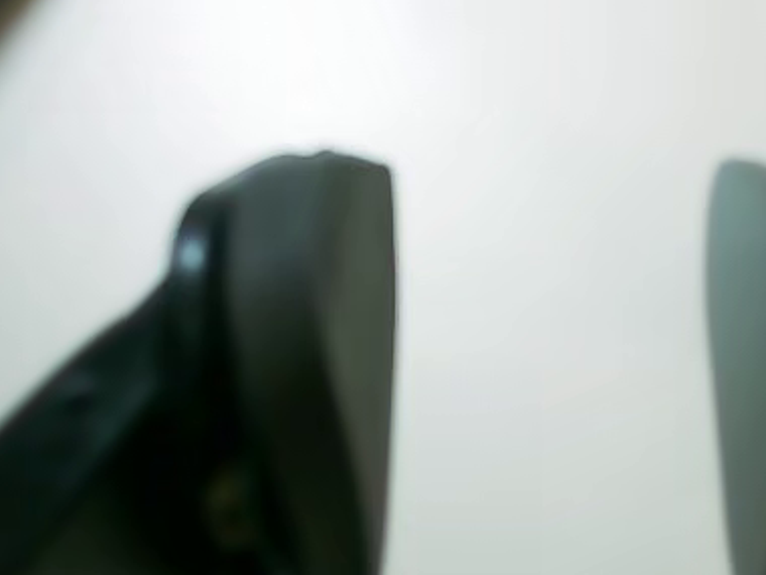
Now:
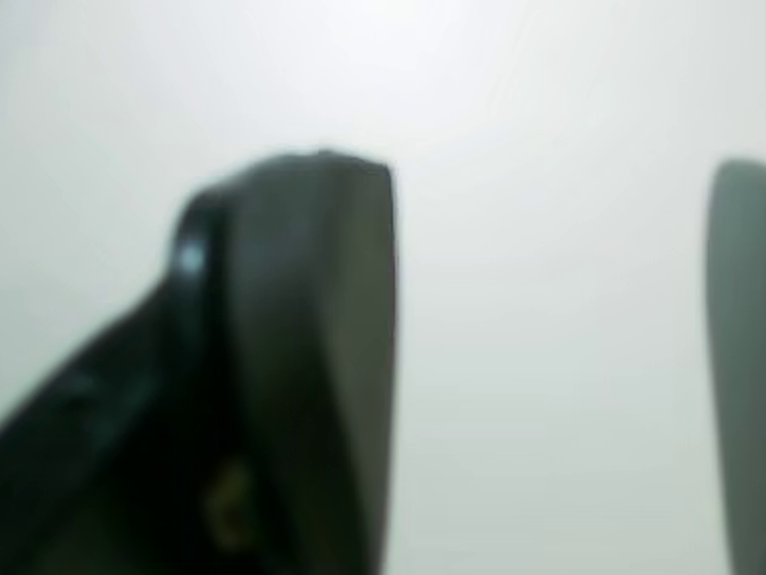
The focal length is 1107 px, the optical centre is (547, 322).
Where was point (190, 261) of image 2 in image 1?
on the gripper
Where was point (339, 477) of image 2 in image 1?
on the gripper
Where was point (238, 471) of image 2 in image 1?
on the gripper
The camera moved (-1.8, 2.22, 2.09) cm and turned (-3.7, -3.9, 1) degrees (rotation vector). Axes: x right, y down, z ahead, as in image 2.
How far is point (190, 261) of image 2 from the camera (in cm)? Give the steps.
Match in image 1: it moves with the camera, so can't triangulate
Estimated depth ≈ 8.3 cm
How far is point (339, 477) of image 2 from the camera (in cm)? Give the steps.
Match in image 1: it moves with the camera, so can't triangulate
Estimated depth ≈ 8.8 cm
